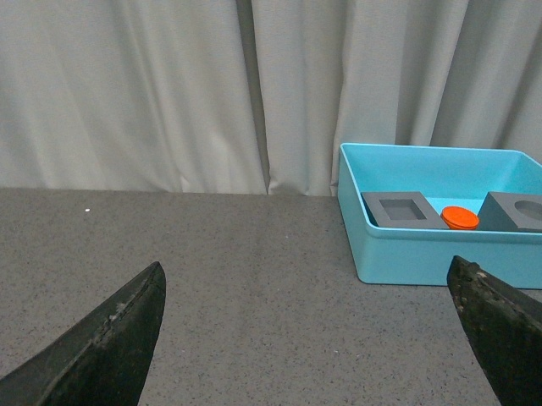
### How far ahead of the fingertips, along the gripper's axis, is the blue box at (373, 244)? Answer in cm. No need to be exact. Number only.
25

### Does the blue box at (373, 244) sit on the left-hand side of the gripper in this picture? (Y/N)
N

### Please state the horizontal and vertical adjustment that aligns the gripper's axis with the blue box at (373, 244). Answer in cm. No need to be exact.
right 12 and down 17

